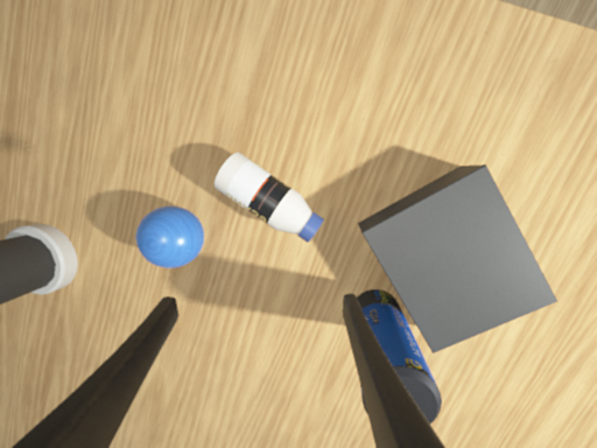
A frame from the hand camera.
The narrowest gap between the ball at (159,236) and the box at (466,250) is 16.6 centimeters.
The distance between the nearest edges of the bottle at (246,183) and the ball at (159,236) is 3.9 centimeters.
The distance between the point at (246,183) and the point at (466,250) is 20.9 centimeters.
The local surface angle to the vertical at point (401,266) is 90 degrees.
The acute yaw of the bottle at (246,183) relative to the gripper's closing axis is 34 degrees.
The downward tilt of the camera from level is 77 degrees.
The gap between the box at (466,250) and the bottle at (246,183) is 3.6 centimeters.
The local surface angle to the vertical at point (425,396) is 90 degrees.
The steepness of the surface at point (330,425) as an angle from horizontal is 0 degrees.
